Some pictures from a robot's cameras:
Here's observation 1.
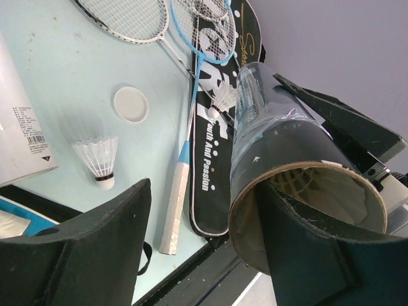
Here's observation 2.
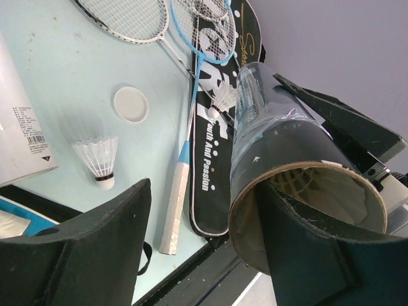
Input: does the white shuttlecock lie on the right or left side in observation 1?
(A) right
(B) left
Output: B
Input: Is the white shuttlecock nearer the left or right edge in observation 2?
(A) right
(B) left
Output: B
